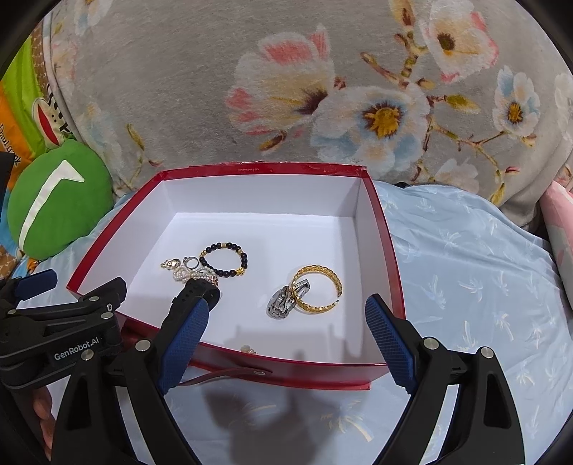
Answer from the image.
Question: What's the camera's distance to the silver watch at (283,304)?
Answer: 0.229 metres.

Question: depth of the red box at (389,258)
Answer: 0.172 metres.

Question: How far does the camera sit from point (284,93)?
Answer: 0.291 metres.

Question: Which is the closer of the two, point (449,230) or point (282,68)?
Answer: Point (282,68).

Question: what is distance between point (282,68) and the red box at (389,258)
Answer: 0.297 metres.

Question: Measure the straight-line distance from the silver watch at (283,304) to point (231,240).
Answer: 0.134 metres.

